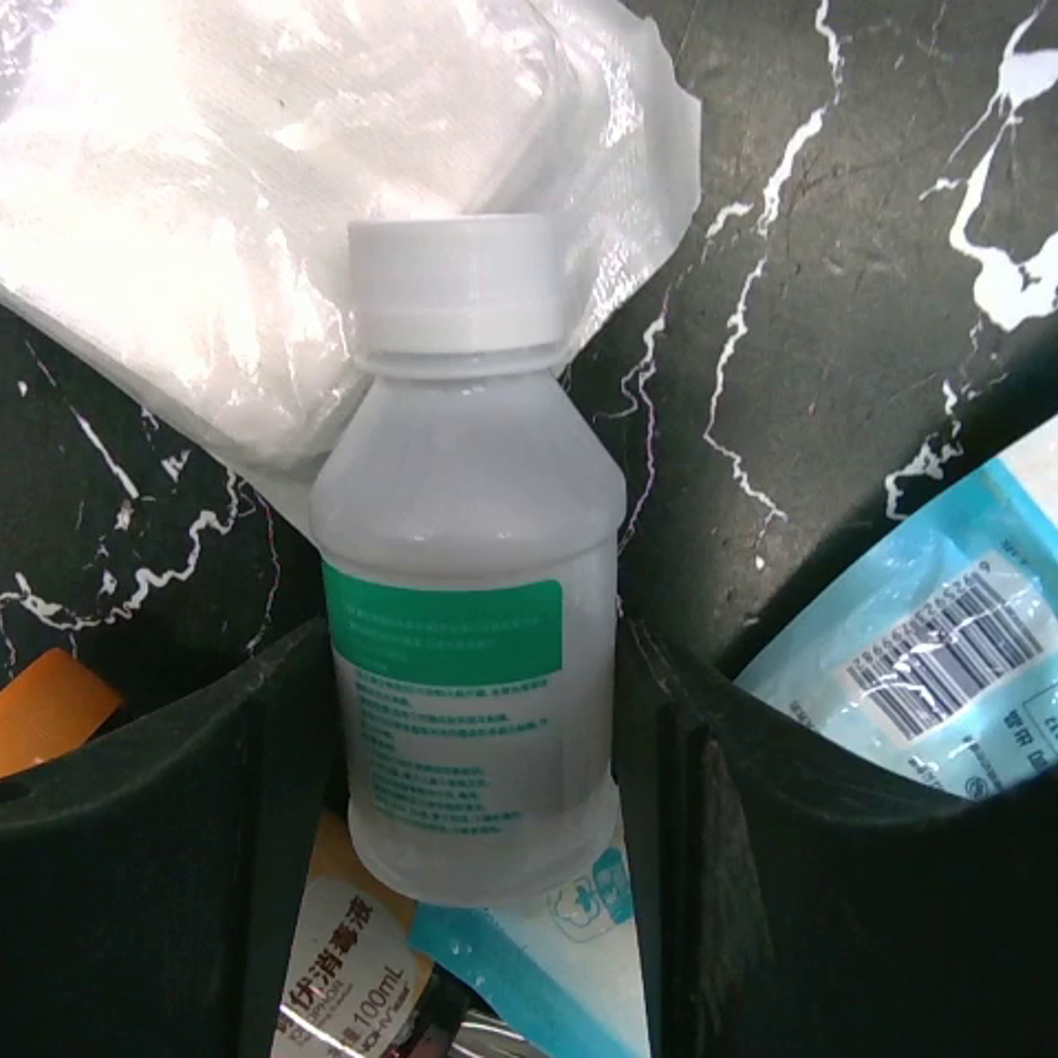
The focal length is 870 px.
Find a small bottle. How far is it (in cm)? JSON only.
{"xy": [468, 494], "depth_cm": 11.1}
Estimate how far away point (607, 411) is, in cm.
14.6
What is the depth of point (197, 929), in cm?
7.9
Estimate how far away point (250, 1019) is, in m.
0.095
